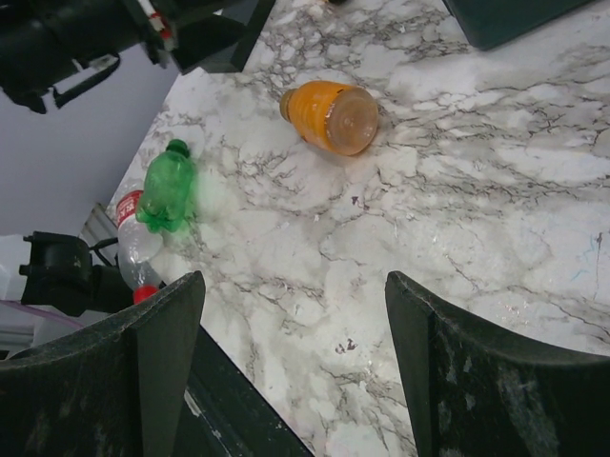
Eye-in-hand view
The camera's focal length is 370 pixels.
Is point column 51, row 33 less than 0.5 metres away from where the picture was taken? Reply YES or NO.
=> YES
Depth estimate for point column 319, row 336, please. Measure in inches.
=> around 13.4 inches
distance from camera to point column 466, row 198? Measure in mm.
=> around 299 millimetres
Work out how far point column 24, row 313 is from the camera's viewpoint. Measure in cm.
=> around 72.2 centimetres
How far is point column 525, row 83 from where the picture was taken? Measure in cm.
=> around 29.9 centimetres
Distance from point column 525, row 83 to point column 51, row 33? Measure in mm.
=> around 364 millimetres
